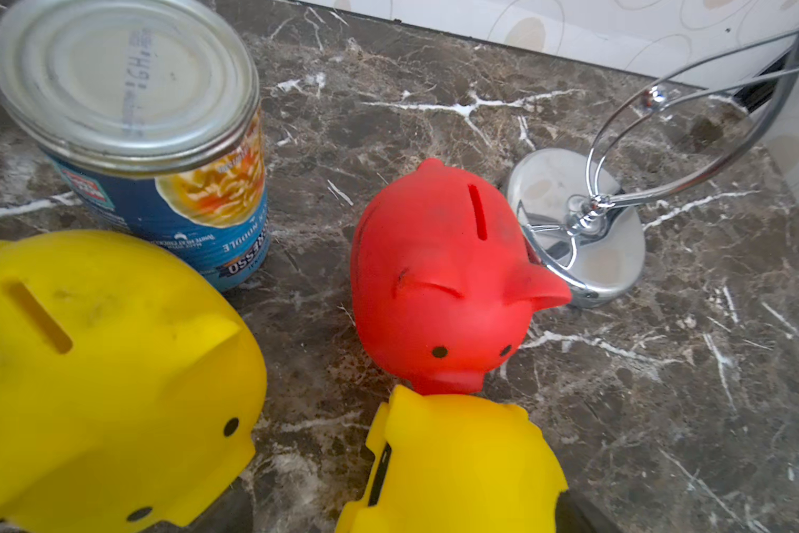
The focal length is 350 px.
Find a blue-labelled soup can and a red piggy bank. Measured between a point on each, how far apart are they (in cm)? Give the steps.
Blue-labelled soup can: pixel (127, 78), depth ~ 13.0 cm
Red piggy bank: pixel (449, 287), depth ~ 14.6 cm
Gap in the image plane ~ 14.1 cm
Depth gap = 14.6 - 13.0 = 1.6 cm
Straight-line distance = sqrt(gap in the image plane**2 + depth gap**2) = sqrt(14.1**2 + 1.6**2) = 14.2 cm
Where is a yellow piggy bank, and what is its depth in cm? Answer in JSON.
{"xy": [85, 368], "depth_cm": 10.6}
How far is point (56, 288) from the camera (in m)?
0.11
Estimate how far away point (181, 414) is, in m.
0.12
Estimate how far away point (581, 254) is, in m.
0.30
